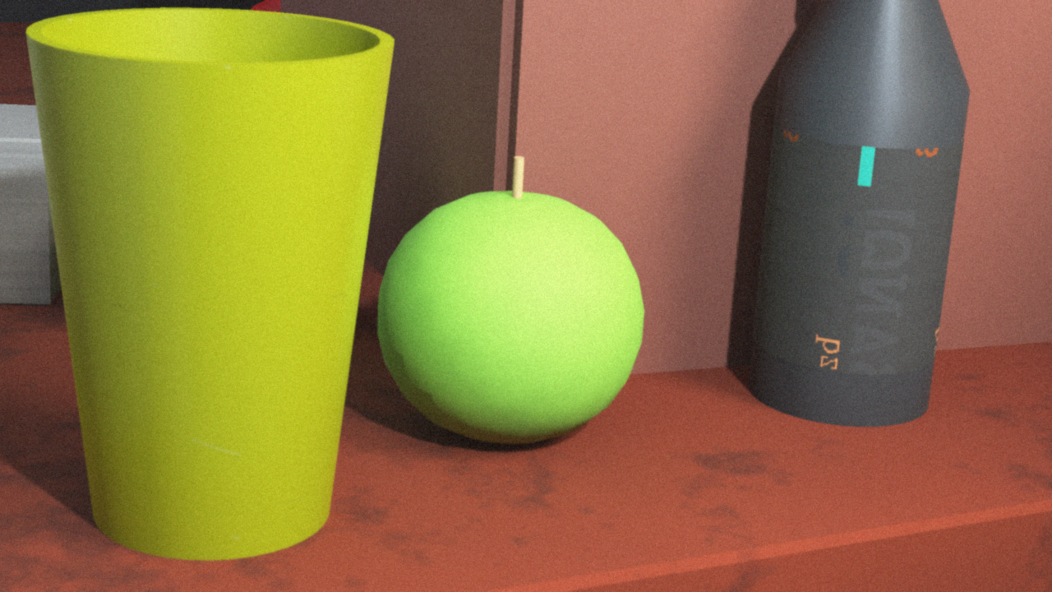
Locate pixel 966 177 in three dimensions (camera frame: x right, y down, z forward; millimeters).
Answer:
(133, -36, 513)

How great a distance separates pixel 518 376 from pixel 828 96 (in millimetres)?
112

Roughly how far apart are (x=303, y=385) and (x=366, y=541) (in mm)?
42

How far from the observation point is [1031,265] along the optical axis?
531 millimetres

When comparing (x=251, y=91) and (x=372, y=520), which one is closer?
(x=251, y=91)

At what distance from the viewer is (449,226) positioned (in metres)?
0.415

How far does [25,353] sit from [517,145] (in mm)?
151

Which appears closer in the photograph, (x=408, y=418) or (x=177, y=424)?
(x=177, y=424)

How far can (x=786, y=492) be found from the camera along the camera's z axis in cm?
41.5

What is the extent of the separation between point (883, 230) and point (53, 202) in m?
0.212

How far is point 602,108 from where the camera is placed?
463mm

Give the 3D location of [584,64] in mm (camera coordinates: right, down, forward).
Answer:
(16, -62, 458)

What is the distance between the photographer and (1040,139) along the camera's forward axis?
518 mm

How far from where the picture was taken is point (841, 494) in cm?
41.6

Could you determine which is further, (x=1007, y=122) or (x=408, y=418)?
(x=1007, y=122)

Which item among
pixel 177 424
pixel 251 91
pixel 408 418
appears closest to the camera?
pixel 251 91

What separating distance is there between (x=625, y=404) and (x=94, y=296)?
0.556 feet

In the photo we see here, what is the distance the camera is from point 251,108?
1.071ft

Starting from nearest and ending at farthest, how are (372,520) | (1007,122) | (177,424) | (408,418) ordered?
1. (177,424)
2. (372,520)
3. (408,418)
4. (1007,122)

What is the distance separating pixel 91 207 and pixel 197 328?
0.104 feet

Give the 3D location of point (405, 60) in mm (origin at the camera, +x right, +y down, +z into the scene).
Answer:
(-38, -74, 534)

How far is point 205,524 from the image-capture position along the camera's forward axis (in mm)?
360

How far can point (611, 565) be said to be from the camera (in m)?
0.372
